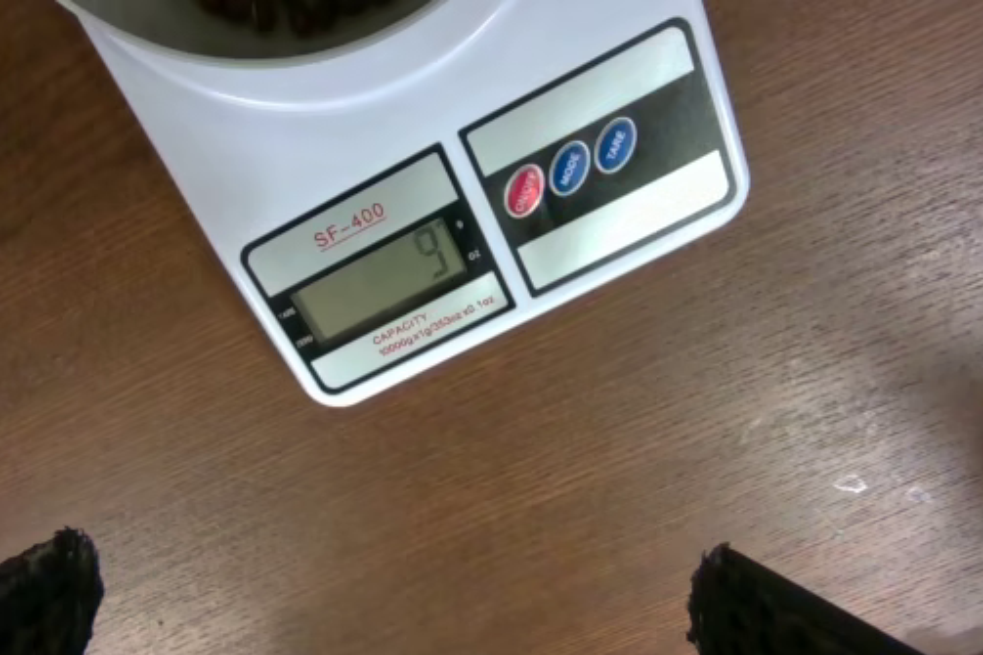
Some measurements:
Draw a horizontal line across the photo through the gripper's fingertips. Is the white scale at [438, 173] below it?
no
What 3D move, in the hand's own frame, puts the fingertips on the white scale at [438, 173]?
right 0.4 inches, up 1.5 inches, forward 4.6 inches
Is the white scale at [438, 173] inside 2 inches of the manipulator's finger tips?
no
